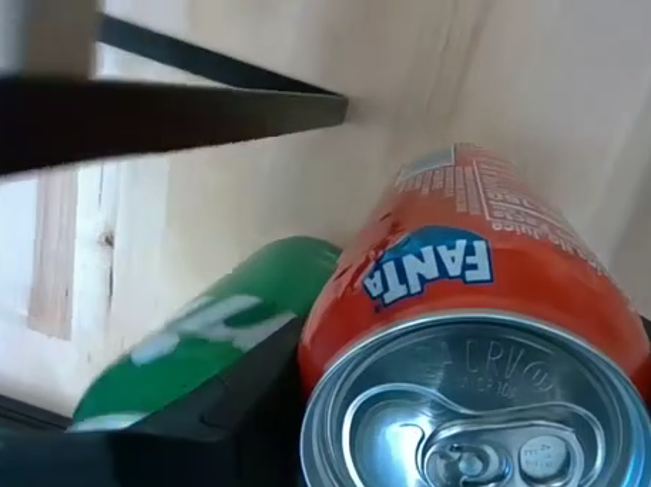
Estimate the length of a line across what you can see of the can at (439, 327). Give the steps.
Actual span ≈ 5.1 cm
Opposite edges: (305, 327), (641, 327)
Apparent span = 641 - 305 = 336 px
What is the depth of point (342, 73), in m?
0.178
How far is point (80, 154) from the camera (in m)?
0.058
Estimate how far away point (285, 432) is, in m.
0.068
